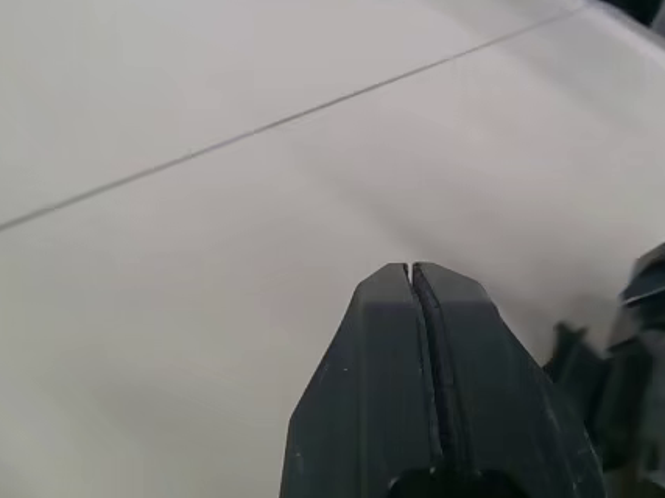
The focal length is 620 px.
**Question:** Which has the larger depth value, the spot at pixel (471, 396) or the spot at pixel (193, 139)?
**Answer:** The spot at pixel (193, 139)

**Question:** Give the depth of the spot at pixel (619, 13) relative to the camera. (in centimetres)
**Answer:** 69.9 centimeters

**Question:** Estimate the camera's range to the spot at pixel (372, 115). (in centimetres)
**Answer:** 32.0 centimeters

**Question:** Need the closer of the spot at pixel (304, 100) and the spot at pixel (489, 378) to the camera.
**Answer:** The spot at pixel (489, 378)

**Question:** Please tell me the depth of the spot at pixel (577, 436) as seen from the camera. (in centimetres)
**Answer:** 6.3 centimeters

